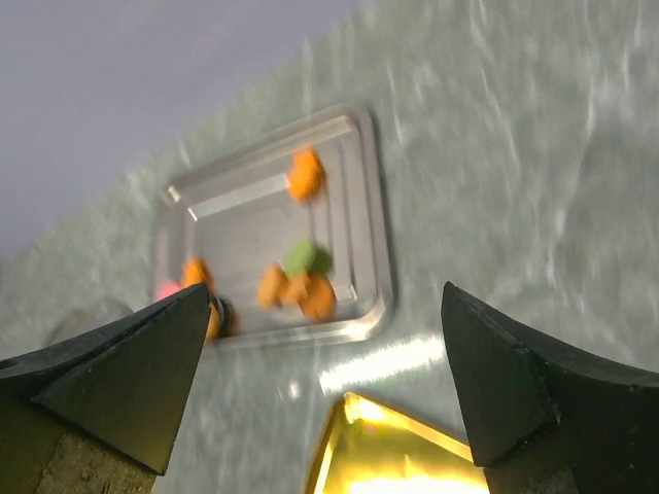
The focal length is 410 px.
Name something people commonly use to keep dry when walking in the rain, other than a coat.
An umbrella
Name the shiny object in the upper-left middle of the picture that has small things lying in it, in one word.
Tray
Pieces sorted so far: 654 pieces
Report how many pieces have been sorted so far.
654 pieces
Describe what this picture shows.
A blurry view past two dark gripper fingers shows a silver tray holding small orange and green items on a grey marbled surface, with part of a shiny gold tray or box at the bottom.
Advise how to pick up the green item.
Close the fingers gently around its sides, taking care not to knock the pieces beside it.
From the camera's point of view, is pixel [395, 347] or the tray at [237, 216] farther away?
the tray at [237, 216]
